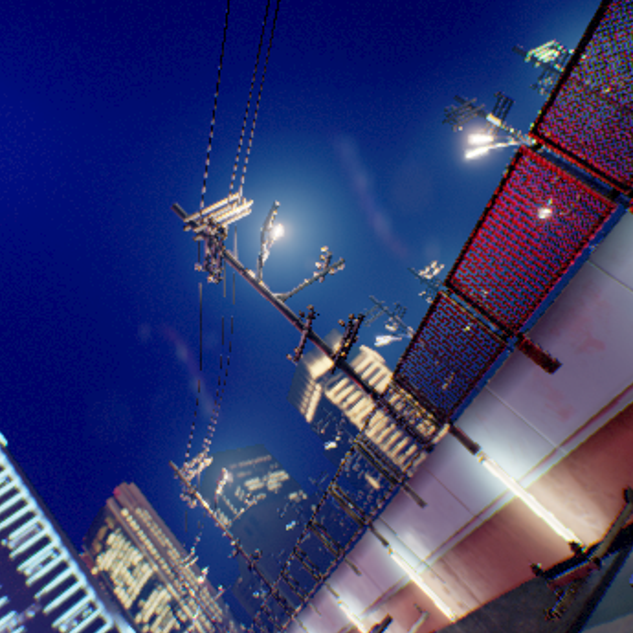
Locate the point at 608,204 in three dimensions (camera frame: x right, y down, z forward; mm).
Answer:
(2980, -1169, 6317)

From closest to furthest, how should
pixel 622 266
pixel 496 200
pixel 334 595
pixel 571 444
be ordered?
1. pixel 622 266
2. pixel 496 200
3. pixel 571 444
4. pixel 334 595

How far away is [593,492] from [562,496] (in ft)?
1.83

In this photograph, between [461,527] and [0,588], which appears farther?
[0,588]

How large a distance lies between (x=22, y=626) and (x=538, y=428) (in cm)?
7422

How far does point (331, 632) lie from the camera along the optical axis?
64.4 feet

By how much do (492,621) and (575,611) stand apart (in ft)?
7.45

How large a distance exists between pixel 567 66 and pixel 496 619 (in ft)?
44.7

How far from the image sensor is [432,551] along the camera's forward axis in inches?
493

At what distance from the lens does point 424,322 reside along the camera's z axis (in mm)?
9111

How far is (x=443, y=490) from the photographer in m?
11.2

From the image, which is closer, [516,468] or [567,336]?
[567,336]

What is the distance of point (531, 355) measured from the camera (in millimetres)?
8117

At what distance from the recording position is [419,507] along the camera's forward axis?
1204 cm

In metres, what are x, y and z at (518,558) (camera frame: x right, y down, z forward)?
(3.43, 4.16, 10.63)

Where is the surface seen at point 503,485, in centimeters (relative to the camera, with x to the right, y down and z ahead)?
(297, 271, 989)

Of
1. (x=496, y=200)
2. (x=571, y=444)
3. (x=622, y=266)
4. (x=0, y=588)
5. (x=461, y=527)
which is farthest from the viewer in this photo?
(x=0, y=588)

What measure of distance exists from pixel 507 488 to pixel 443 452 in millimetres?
1185

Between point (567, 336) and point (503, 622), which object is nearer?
point (567, 336)

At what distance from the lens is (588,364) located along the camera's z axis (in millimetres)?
7614

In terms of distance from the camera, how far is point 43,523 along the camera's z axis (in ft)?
233

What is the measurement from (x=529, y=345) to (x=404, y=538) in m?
6.75

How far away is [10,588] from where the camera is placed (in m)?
66.3
